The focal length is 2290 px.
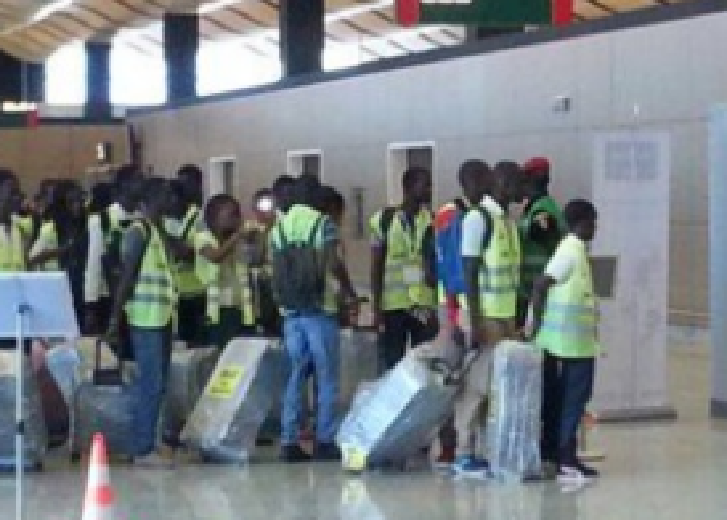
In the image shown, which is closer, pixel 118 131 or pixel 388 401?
pixel 388 401

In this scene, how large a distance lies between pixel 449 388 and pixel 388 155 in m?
20.4

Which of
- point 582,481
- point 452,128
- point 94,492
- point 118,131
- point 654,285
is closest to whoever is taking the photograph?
point 94,492

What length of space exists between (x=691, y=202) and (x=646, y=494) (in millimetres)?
13553

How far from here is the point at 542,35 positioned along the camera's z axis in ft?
93.0

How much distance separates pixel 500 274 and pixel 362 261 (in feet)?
78.4

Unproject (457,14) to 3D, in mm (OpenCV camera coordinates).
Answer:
(979, -2558, 23744)

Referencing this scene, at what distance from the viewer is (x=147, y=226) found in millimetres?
13053

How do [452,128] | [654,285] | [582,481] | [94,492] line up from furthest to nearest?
[452,128], [654,285], [582,481], [94,492]

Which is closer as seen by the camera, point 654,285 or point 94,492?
point 94,492

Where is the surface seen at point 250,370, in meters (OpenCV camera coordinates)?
(-0.67, 0.66, 13.77)

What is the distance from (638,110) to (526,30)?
6678mm

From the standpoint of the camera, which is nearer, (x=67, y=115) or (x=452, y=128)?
(x=452, y=128)

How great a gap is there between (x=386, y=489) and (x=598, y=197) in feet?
13.9

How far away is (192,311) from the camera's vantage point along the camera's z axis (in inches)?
579

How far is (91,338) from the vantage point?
49.3 ft

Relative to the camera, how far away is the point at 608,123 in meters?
26.4

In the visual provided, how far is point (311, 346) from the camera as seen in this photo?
44.4ft

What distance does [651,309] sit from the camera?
1630 cm

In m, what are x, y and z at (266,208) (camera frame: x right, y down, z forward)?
(-0.74, -0.40, 17.53)

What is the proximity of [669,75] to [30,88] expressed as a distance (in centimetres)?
4885

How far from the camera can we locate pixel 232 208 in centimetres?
1383

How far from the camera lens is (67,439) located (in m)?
14.6
